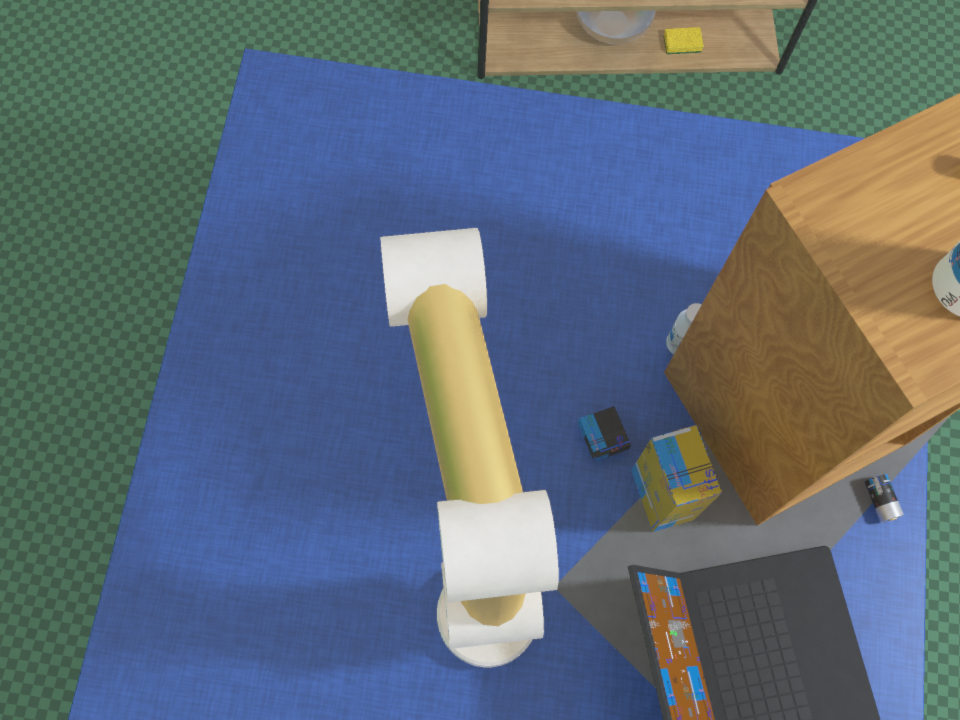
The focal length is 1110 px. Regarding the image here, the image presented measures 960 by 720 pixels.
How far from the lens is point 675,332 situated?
1594 mm

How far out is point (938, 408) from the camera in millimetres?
1326

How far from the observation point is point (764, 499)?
149.4 cm

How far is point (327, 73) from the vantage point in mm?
1797

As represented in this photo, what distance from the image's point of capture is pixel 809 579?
153.0cm

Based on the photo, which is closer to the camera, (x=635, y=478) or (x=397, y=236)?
(x=397, y=236)

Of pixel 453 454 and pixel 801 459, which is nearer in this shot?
pixel 453 454

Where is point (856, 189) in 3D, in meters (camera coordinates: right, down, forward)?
(0.377, -0.171, 1.114)

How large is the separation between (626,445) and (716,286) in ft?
1.093

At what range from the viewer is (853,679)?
4.878ft

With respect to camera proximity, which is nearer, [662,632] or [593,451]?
[662,632]

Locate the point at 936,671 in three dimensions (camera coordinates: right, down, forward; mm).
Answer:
(934, 638, 2278)

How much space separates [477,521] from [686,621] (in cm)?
49.8

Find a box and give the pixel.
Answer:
(604, 433)

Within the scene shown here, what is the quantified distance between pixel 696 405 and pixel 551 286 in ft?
0.937

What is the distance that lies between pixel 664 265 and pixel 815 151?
32.3 centimetres

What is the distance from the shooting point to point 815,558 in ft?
5.053

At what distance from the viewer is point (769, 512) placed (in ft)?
4.916
